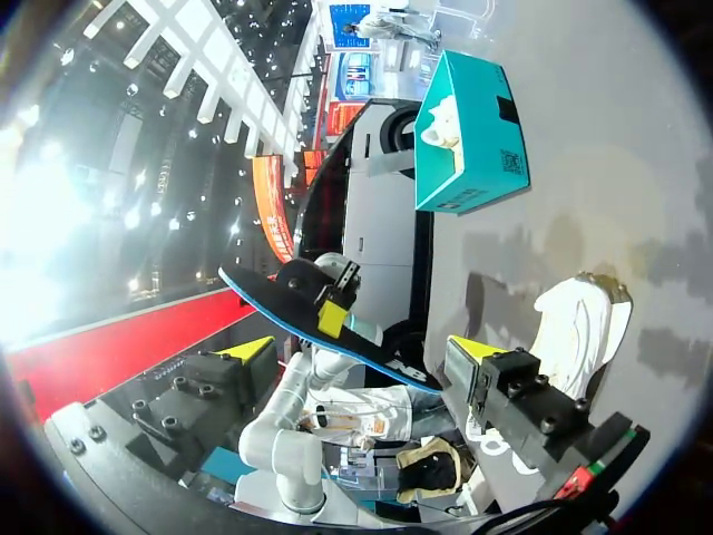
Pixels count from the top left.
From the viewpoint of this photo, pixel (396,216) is 266 centimetres away.
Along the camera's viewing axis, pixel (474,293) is 56 centimetres out.
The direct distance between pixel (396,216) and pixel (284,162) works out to 539 centimetres.
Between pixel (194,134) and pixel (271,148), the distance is 269 centimetres.
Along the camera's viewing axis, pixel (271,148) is 663 centimetres out.
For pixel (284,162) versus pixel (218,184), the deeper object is pixel (284,162).
